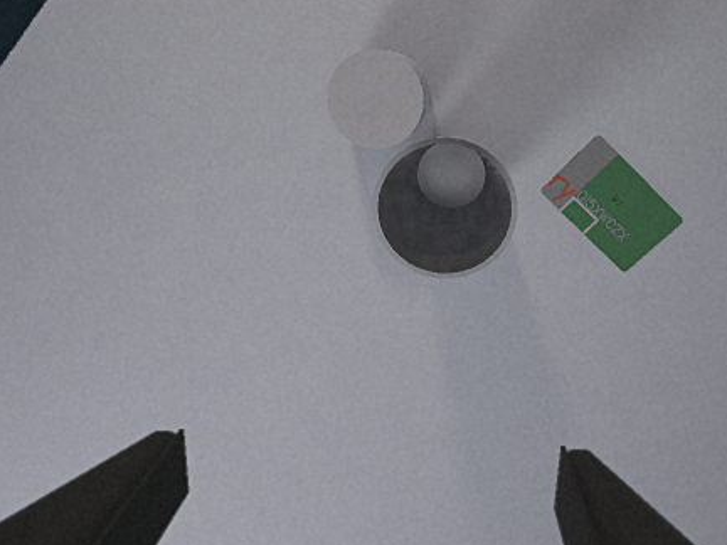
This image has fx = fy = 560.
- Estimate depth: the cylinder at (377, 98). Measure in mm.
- 323 millimeters
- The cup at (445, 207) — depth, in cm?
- 38 centimeters
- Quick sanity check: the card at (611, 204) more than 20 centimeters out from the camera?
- Yep
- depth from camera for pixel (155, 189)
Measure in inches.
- 17 inches
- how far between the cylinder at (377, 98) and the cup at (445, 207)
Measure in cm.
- 10 centimeters
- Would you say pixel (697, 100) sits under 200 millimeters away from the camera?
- Nope
